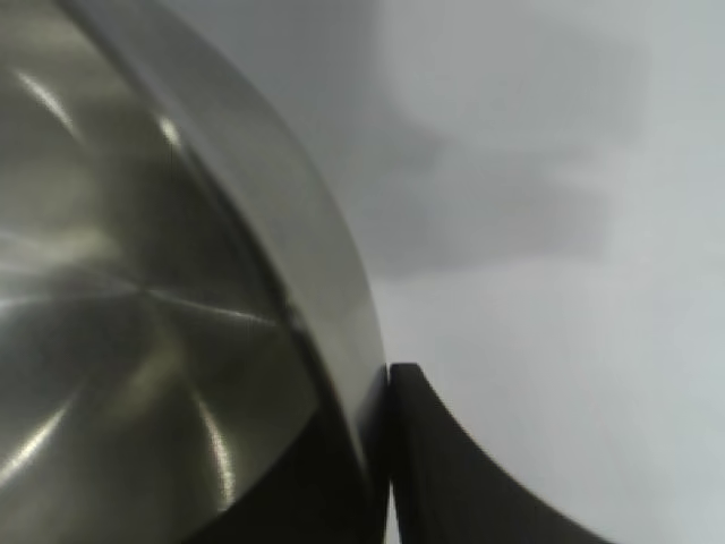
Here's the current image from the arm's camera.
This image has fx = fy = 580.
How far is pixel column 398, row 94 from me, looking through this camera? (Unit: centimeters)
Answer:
20 centimeters
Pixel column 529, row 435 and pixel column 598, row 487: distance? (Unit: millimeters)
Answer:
28 millimeters
